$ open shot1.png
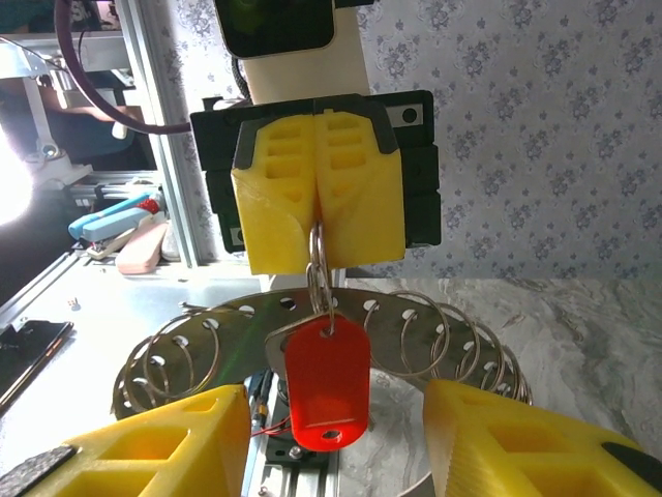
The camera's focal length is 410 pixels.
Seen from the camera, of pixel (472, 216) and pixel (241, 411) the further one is pixel (472, 216).
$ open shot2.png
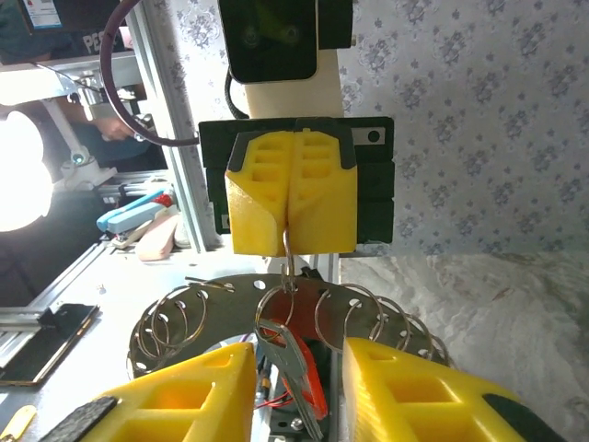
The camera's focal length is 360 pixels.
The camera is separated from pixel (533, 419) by 5.7 cm.
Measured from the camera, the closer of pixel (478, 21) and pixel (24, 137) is pixel (478, 21).
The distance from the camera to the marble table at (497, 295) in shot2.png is 57.2 cm.
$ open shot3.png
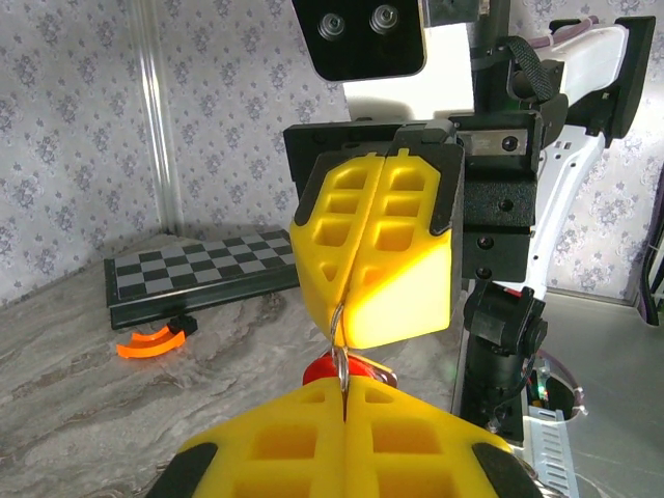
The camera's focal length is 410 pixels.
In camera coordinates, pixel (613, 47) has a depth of 37.7 cm.
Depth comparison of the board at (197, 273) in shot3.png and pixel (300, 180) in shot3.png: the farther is the board at (197, 273) in shot3.png.
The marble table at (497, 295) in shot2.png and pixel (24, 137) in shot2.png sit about 104.8 cm from each other.
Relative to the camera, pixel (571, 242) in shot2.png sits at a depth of 70.6 cm.
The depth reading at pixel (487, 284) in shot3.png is 46.8 cm.
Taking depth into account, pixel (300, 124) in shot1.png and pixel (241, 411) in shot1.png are 9.2 cm apart.
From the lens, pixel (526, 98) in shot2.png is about 59.0 cm away.
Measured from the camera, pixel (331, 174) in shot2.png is 13.1 cm away.
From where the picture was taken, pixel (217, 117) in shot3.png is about 89.2 cm away.
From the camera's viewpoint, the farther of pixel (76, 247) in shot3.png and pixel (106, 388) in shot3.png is pixel (76, 247) in shot3.png.
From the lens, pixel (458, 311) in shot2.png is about 54.9 cm away.
